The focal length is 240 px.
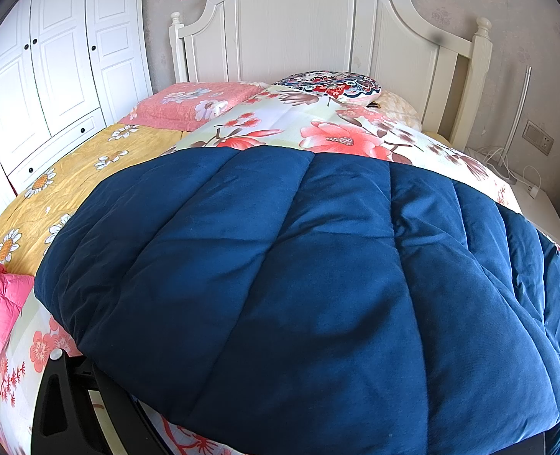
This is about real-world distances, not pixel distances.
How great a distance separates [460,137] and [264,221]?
3.181 ft

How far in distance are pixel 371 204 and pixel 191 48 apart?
1463mm

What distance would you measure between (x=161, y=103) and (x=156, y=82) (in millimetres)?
904

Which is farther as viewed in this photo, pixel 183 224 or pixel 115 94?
pixel 115 94

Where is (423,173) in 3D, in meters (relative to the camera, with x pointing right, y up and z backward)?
(0.096, 0.037, -0.134)

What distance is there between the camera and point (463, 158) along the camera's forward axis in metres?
0.20

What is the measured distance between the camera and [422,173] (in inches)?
5.29

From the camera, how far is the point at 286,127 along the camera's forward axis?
0.20 meters

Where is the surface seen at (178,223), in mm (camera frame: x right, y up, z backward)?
(-40, 2, -88)

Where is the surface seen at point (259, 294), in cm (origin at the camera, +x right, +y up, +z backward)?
(-0.6, -2.0, -7.0)

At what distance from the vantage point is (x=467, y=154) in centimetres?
66.7

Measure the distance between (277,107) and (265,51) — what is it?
912mm

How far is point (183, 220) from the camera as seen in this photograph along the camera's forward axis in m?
0.09

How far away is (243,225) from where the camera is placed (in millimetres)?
89

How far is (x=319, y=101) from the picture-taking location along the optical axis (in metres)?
0.24

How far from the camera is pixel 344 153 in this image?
0.509ft

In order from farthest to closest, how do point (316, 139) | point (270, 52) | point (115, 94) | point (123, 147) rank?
point (115, 94), point (270, 52), point (123, 147), point (316, 139)

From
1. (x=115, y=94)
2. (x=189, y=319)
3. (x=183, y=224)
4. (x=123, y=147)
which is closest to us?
(x=189, y=319)

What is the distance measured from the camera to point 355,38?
64.7 centimetres

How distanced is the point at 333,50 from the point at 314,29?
0.12 metres

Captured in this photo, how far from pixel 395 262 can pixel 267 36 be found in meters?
1.12

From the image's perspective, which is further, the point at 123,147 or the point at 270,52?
the point at 270,52

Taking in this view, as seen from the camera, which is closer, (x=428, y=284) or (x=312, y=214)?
(x=428, y=284)
